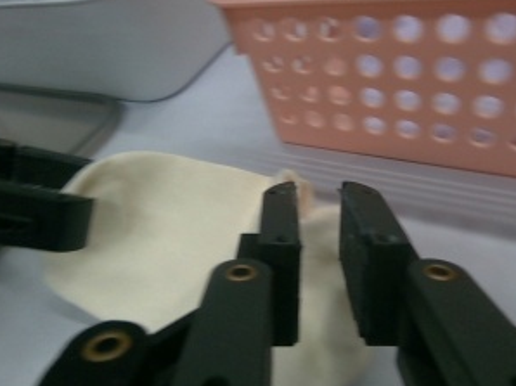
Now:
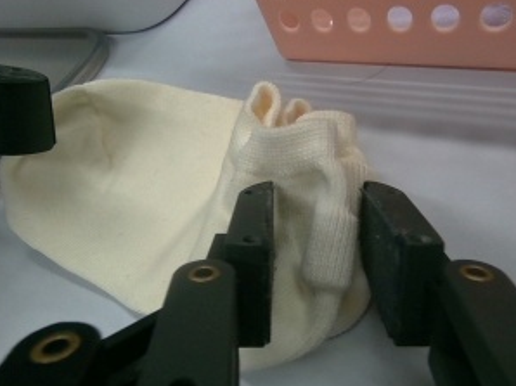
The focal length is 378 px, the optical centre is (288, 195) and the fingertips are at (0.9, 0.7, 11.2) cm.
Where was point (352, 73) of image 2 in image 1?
[336, 159]
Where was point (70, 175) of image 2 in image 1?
[95, 234]
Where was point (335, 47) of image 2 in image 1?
[323, 137]
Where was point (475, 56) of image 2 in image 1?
[430, 156]
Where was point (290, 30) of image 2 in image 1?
[287, 121]
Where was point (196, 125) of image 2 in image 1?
[209, 194]
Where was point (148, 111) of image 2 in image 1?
[165, 179]
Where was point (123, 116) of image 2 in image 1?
[143, 183]
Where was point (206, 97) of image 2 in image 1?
[219, 172]
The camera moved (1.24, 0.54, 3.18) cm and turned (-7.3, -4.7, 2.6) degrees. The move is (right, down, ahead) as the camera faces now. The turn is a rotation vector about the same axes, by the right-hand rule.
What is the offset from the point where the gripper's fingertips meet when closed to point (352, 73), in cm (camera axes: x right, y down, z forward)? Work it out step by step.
In image 1: (336, 159)
Lens distortion: small
Without the rotation = (336, 159) rotated by (7.3, 4.7, -2.6) degrees = (366, 106)
Parallax in y = 106 - 73 = 33 px
Pixels from centre = 106 - 195 = -89 px
Depth = (focal length · move down - pixels from centre · move ahead) / parallax = (378 · 0.54 - (-89) · 3.18) / 33 = (204.12 - (-283.02)) / 33 = 487.14 / 33 = 14.8 cm
Right of the camera = (x - centre x) · depth / focal length = (352 - 288) · 14.8 / 378 = 2.5 cm
Down from the camera = (y - centre y) · depth / focal length = (73 - 195) · 14.8 / 378 = -4.8 cm
Offset = (right, down, depth) - fingertips = (2.5, -4.8, 14.8) - (0.9, 0.7, 11.2) = (1.6, -5.5, 3.6) cm
If I closed now, would that point be between the fingertips? no
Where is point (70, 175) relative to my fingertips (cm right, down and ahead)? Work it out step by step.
In image 1: (95, 234)
Lens distortion: small
Without the rotation = (95, 234) rotated by (7.3, 4.7, -2.6) degrees = (134, 193)
Parallax in x = 134 - 70 = 64 px
Pixels from centre = 134 - 288 = -154 px
Depth = (focal length · move right - pixels from centre · move ahead) / parallax = (378 · 1.24 - (-154) · 3.18) / 64 = (468.72 - (-489.72)) / 64 = 958.44 / 64 = 15.0 cm
Right of the camera = (x - centre x) · depth / focal length = (70 - 288) · 15.0 / 378 = -8.7 cm
Down from the camera = (y - centre y) · depth / focal length = (175 - 195) · 15.0 / 378 = -0.8 cm
Offset = (right, down, depth) - fingertips = (-8.7, -0.8, 15.0) - (0.9, 0.7, 11.2) = (-9.6, -1.5, 3.8) cm
If I closed now, would that point be between the fingertips? no
